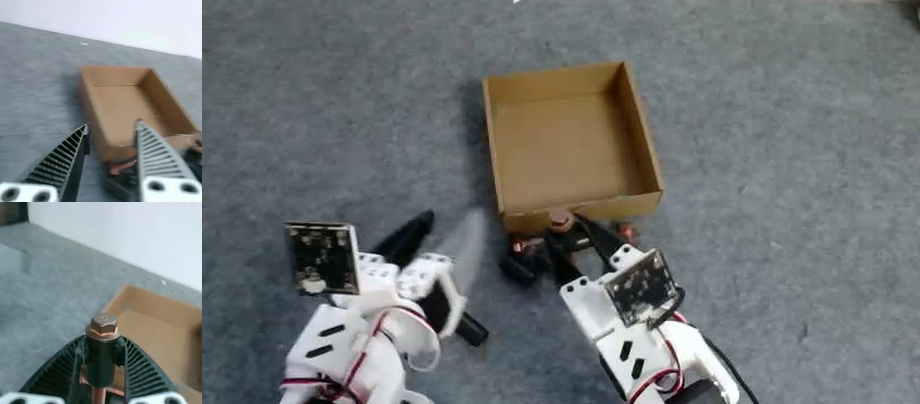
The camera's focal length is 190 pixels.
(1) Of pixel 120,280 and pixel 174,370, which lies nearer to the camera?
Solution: Pixel 174,370
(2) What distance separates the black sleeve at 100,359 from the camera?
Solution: 11.4 cm
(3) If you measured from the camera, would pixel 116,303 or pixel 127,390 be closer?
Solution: Pixel 127,390
